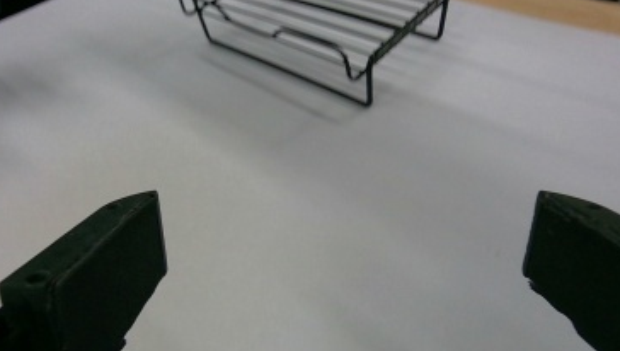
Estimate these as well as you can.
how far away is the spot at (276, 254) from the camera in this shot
8.2 inches

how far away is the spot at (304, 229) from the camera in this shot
8.5 inches

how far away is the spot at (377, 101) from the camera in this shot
11.1 inches

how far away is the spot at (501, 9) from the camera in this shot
13.6 inches

